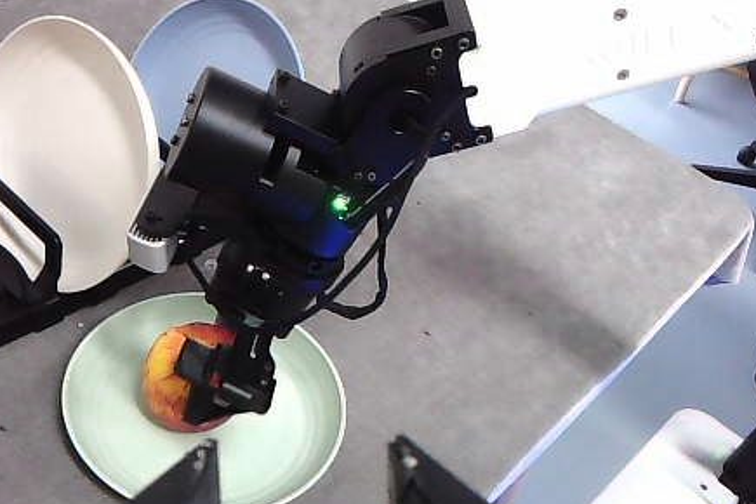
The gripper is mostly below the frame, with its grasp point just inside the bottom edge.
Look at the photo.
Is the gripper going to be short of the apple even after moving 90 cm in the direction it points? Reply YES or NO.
NO
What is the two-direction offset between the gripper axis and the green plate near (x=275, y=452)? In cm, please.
The sideways and vertical offset from the gripper's axis to the green plate near (x=275, y=452) is 2.2 cm left and 22.3 cm down.
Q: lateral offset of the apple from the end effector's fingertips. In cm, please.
For the fingers to line up with the apple, the hand should shift 9.2 cm left.
